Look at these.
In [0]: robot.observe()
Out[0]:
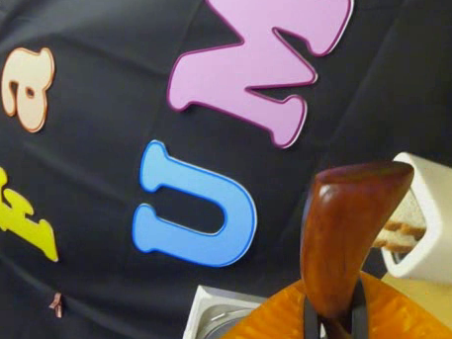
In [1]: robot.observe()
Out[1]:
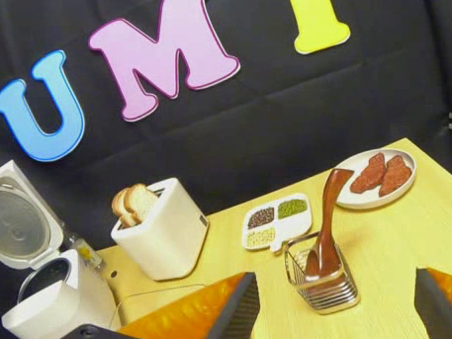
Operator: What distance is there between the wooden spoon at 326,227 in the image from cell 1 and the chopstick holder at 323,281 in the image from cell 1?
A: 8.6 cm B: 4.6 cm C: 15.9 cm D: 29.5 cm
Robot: A
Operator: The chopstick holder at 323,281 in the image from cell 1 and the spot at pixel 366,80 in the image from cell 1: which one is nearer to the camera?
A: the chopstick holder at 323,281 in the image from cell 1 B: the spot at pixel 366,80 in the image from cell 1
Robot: A
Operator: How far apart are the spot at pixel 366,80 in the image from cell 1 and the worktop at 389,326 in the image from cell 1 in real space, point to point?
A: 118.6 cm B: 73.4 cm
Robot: B
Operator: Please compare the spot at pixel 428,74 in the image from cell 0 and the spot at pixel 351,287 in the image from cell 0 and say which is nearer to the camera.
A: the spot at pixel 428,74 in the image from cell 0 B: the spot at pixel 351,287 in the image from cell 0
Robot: B
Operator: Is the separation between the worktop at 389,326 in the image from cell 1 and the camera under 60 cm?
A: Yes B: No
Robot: A
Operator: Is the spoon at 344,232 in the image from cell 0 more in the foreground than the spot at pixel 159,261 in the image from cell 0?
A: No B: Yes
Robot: B
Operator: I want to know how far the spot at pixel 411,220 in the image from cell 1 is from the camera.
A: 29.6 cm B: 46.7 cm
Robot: B
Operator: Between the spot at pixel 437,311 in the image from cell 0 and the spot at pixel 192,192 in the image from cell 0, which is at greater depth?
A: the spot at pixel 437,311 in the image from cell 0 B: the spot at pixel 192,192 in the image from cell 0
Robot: B
